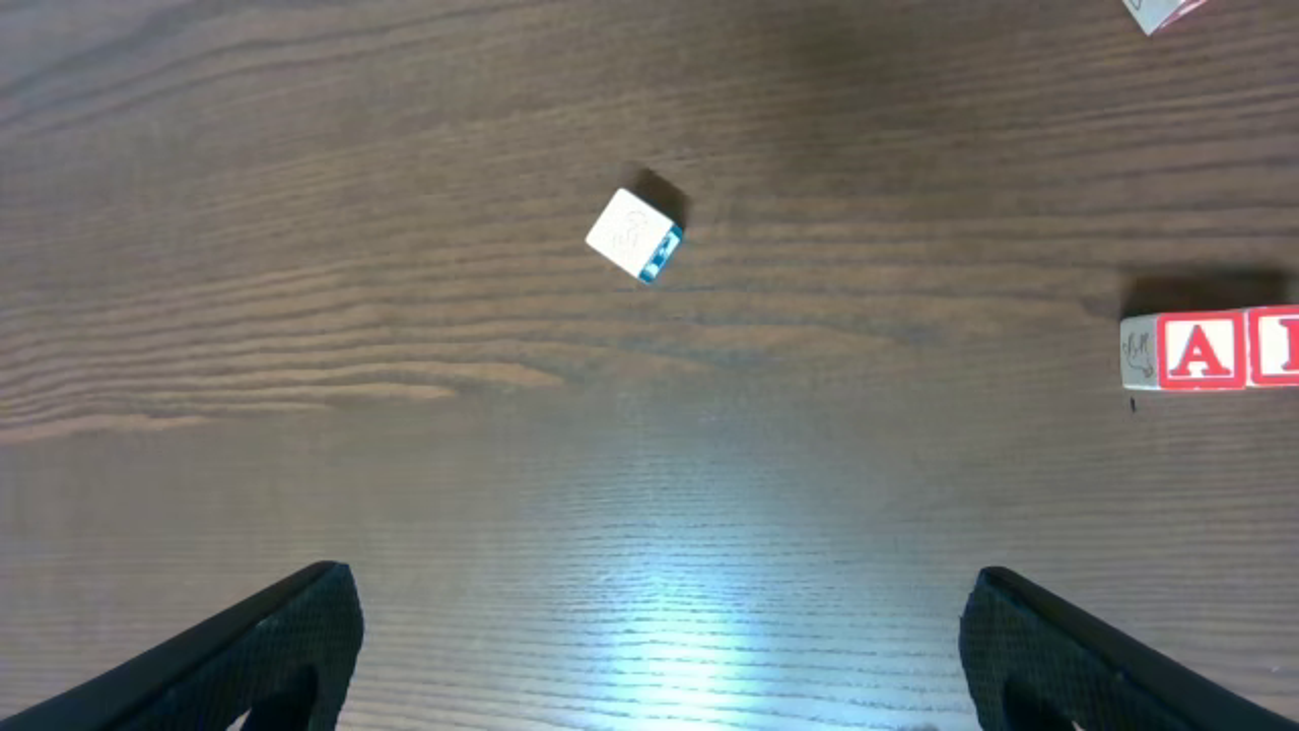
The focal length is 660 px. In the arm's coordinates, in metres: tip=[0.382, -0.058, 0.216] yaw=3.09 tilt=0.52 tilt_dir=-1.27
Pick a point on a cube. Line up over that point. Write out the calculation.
Cube: pixel (1180, 348)
Where the gripper would land: (742, 452)
Gap right in the image: about 0.169 m
Gap up in the image: about 0.048 m
Image right, in the arm's axes = (cos(yaw), sin(yaw)) = (cos(3.09), sin(3.09)) = (-0.999, 0.052)
Image up, in the arm's axes = (-sin(yaw), cos(yaw)) = (-0.052, -0.999)
Move = gap right * image right + gap up * image up = 0.169 * (-0.999, 0.052) + 0.048 * (-0.052, -0.999) = (-0.171, -0.039) m
Goal = tip + move = (0.382, -0.058) + (-0.171, -0.039) = (0.211, -0.097) m
Length of the move = sqrt((-0.171)^2 + (-0.039)^2) = 0.175 m
Lined up to begin with (within 0.02 m)? 0.175 >= 0.02, so no
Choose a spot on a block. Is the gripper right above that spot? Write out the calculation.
Block: pixel (634, 234)
Where the gripper would land: (742, 452)
Gap right in the image: about -0.047 m
Gap up in the image: about 0.099 m
Image right, in the arm's axes = (cos(yaw), sin(yaw)) = (cos(3.09), sin(3.09)) = (-0.999, 0.052)
Image up, in the arm's axes = (-sin(yaw), cos(yaw)) = (-0.052, -0.999)
Move = gap right * image right + gap up * image up = -0.047 * (-0.999, 0.052) + 0.099 * (-0.052, -0.999) = (0.042, -0.101) m
Goal = tip + move = (0.382, -0.058) + (0.042, -0.101) = (0.424, -0.159) m
Length of the move = sqrt(0.042^2 + (-0.101)^2) = 0.109 m
Lined up (within 0.02 m)? 0.109 >= 0.02, so no
